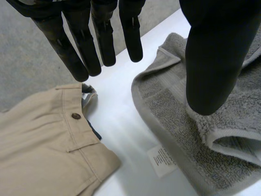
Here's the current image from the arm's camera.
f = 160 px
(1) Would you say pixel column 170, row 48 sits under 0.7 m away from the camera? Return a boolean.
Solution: true
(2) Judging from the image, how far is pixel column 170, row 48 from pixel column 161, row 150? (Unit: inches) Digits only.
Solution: 11.0
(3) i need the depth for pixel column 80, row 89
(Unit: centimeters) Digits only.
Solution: 36.5
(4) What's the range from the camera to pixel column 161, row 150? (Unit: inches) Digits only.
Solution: 9.2
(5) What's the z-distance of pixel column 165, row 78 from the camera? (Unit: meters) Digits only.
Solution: 0.347
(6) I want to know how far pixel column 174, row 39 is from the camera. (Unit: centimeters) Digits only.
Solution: 40.6
